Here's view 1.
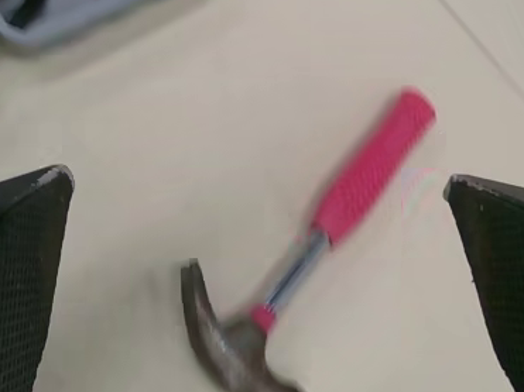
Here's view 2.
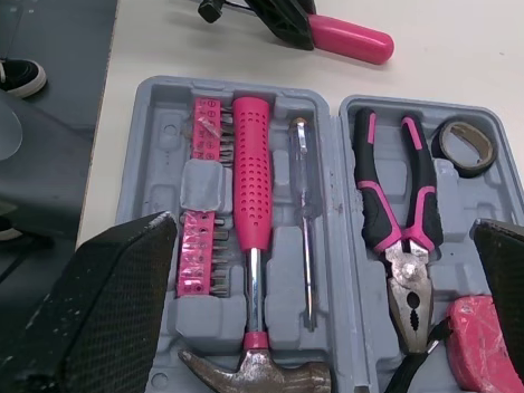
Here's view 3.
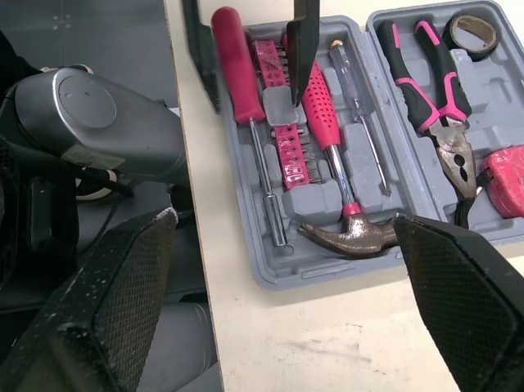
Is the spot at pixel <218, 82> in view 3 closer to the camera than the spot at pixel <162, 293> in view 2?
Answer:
No
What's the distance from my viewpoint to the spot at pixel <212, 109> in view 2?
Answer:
11.1 inches
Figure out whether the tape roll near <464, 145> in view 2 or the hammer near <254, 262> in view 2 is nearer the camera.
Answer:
The hammer
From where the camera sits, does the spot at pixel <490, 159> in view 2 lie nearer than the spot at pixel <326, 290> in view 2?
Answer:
No
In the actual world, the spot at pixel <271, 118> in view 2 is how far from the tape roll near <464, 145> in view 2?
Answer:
5.4 inches
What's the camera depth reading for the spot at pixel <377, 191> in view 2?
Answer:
10.3 inches
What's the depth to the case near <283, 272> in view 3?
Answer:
8.0 inches
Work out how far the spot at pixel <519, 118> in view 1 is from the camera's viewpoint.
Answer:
13.7 inches
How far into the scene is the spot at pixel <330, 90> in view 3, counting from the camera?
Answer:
9.7 inches
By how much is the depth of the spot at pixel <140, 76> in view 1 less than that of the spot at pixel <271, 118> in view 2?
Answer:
1.6 inches
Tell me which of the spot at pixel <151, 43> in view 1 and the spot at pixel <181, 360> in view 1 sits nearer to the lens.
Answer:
The spot at pixel <181, 360> in view 1
